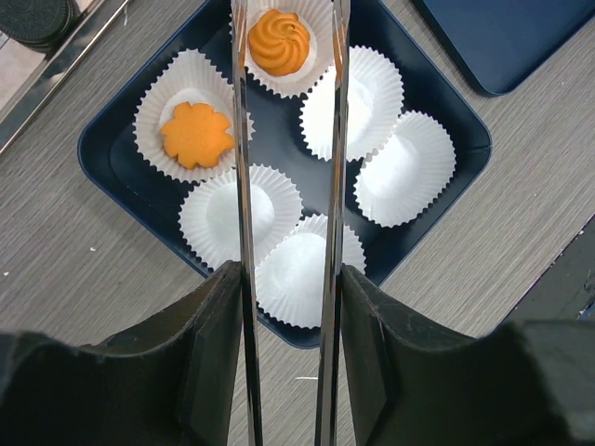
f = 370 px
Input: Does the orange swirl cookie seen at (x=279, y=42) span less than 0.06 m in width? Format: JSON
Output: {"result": true}
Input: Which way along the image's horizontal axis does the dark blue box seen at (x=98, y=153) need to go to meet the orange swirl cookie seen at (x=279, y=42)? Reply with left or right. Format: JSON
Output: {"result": "right"}
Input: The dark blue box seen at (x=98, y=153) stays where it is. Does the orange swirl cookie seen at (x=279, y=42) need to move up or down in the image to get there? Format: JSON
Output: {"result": "down"}
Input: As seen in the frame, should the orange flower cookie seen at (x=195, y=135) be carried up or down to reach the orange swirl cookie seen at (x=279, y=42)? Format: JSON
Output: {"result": "up"}
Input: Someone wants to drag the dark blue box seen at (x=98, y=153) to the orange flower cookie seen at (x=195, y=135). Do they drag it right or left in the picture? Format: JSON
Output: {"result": "right"}
